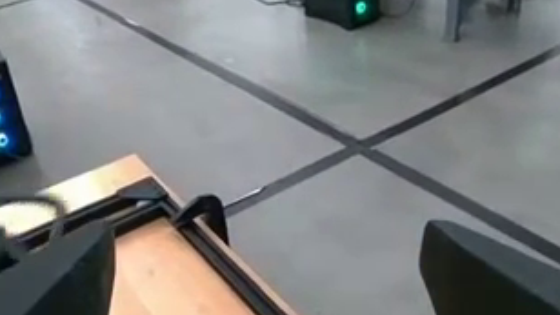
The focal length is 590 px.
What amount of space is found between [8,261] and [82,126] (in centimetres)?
270.5

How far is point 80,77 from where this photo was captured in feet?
11.026

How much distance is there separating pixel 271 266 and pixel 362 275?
29.4 centimetres

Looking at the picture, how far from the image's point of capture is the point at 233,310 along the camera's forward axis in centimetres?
69.6

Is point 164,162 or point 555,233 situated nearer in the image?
point 555,233

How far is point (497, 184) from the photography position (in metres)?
2.303

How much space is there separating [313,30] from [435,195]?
5.849 feet

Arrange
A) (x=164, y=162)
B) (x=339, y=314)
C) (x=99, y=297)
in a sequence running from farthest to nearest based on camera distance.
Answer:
1. (x=164, y=162)
2. (x=339, y=314)
3. (x=99, y=297)

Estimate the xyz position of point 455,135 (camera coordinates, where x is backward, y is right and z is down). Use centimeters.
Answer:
(-261.5, 74.3, -9.5)

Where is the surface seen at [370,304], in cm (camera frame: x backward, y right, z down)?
(-182.7, 26.6, 44.3)

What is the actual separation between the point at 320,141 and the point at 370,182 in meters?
0.367

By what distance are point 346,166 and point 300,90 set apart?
723mm

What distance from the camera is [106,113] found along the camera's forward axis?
2963mm

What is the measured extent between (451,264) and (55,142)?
2.865m

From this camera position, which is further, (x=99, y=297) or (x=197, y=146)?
(x=197, y=146)

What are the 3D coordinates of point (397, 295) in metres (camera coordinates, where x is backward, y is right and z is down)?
(-1.851, 0.351, 0.420)

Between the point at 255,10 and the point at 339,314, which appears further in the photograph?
the point at 255,10

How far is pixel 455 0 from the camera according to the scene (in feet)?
11.166

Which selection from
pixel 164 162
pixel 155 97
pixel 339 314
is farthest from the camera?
pixel 155 97

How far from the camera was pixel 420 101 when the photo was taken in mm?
2876

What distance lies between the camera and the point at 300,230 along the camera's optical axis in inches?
84.11

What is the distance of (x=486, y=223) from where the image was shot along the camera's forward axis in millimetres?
2124

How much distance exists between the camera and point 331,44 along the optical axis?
3.523 meters
